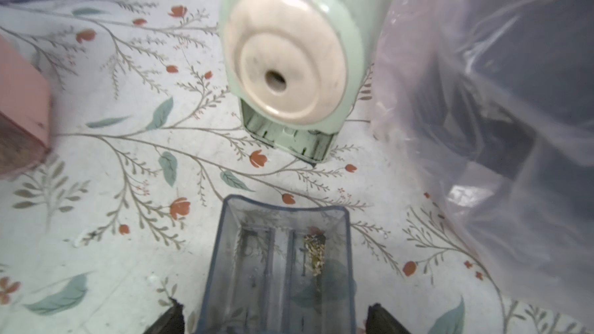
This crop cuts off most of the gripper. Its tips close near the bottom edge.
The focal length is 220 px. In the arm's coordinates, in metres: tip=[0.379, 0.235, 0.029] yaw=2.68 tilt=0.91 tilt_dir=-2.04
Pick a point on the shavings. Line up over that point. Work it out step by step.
Shavings: at (316, 251)
Spot straight below the gripper: (277, 320)
Offset right in the picture ≈ 0.021 m
Offset up in the picture ≈ 0.032 m
Picture right, in the arm's axes = (cos(yaw), sin(yaw)) = (cos(2.68), sin(2.68)) = (-0.895, 0.445)
Picture up, in the arm's axes = (-sin(yaw), cos(yaw)) = (-0.445, -0.895)
Move = offset right · picture right + offset up · picture up = 0.021 · (-0.895, 0.445) + 0.032 · (-0.445, -0.895) = (-0.033, -0.019) m
Goal = tip + move = (0.379, 0.235) + (-0.033, -0.019) = (0.346, 0.216) m
Distance to move = √((-0.033)² + (-0.019)²) = 0.038 m
Lined up before the move (within 0.02 m)? 0.038 ≥ 0.02, so no
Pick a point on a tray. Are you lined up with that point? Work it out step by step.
Tray: at (276, 289)
Spot straight below the gripper: (277, 320)
Offset right in the picture ≈ -0.001 m
Offset up in the picture ≈ 0.013 m
Picture right, in the arm's axes = (cos(yaw), sin(yaw)) = (cos(2.68), sin(2.68)) = (-0.895, 0.445)
Picture up, in the arm's axes = (-sin(yaw), cos(yaw)) = (-0.445, -0.895)
Move = offset right · picture right + offset up · picture up = -0.001 · (-0.895, 0.445) + 0.013 · (-0.445, -0.895) = (-0.005, -0.012) m
Goal = tip + move = (0.379, 0.235) + (-0.005, -0.012) = (0.374, 0.223) m
Distance to move = √((-0.005)² + (-0.012)²) = 0.013 m
Lined up (within 0.02 m)? 0.013 < 0.02, so yes
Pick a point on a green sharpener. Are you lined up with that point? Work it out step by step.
Green sharpener: at (288, 69)
Spot straight below the gripper: (277, 320)
Offset right in the picture ≈ 0.003 m
Offset up in the picture ≈ 0.073 m
Picture right, in the arm's axes = (cos(yaw), sin(yaw)) = (cos(2.68), sin(2.68)) = (-0.895, 0.445)
Picture up, in the arm's axes = (-sin(yaw), cos(yaw)) = (-0.445, -0.895)
Move = offset right · picture right + offset up · picture up = 0.003 · (-0.895, 0.445) + 0.073 · (-0.445, -0.895) = (-0.035, -0.064) m
Goal = tip + move = (0.379, 0.235) + (-0.035, -0.064) = (0.344, 0.171) m
Distance to move = √((-0.035)² + (-0.064)²) = 0.073 m
Lined up (within 0.02 m)? 0.073 ≥ 0.02, so no
